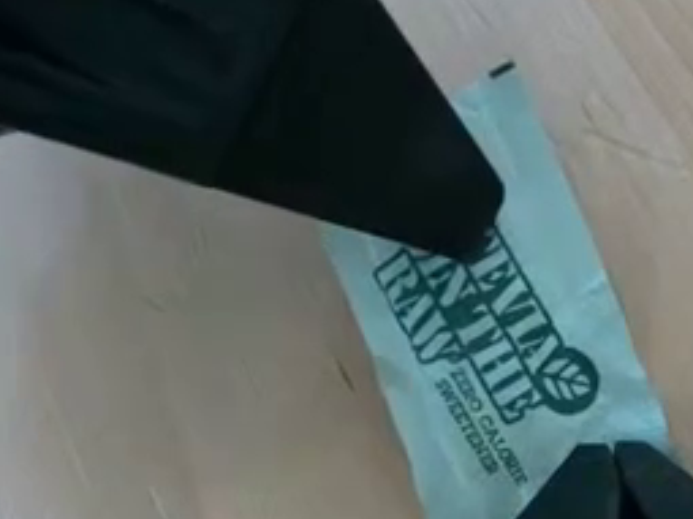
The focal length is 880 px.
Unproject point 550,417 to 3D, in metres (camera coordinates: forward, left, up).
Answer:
(0.101, -0.024, -0.019)

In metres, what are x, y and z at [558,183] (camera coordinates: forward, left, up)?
(0.108, -0.026, 0.010)

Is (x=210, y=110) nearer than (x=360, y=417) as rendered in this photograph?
Yes

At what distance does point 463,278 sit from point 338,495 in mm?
33

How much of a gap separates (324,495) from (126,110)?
0.182 feet

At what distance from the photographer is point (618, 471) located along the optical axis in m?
0.09

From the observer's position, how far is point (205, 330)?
137 mm

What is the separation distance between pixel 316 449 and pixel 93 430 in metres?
0.04

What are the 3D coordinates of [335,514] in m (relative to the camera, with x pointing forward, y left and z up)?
(0.115, 0.001, -0.034)

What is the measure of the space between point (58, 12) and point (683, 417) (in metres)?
0.07

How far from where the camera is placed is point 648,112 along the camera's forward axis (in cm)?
10.3

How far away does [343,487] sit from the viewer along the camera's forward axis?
116mm

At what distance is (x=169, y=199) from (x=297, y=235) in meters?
0.03

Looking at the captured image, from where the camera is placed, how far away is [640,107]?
10.3 centimetres

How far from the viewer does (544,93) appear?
0.11m

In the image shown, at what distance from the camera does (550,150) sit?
0.359ft

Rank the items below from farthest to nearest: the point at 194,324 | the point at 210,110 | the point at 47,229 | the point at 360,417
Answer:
the point at 47,229 → the point at 194,324 → the point at 360,417 → the point at 210,110

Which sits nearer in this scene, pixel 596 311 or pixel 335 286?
pixel 596 311

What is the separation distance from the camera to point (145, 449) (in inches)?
5.45

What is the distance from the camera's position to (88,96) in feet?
0.30

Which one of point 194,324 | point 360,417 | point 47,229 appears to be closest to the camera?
point 360,417

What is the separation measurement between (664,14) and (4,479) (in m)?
0.13

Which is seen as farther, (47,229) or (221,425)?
(47,229)
